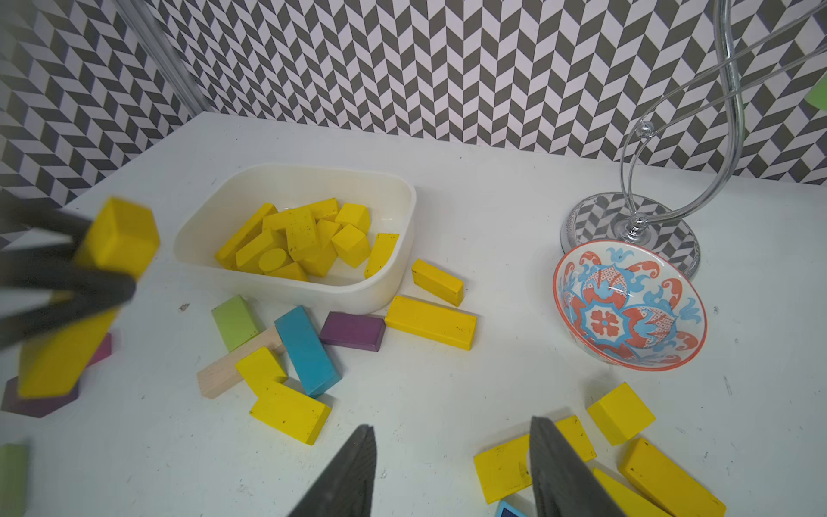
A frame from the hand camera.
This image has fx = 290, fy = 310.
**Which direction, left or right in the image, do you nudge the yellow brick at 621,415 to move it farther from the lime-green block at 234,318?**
right

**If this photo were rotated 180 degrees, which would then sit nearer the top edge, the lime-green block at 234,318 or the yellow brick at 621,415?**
the yellow brick

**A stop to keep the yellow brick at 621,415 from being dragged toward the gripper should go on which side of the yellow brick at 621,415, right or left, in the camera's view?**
left

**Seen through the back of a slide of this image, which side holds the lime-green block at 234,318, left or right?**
right

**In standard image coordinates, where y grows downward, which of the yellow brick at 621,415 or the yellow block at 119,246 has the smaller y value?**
the yellow block

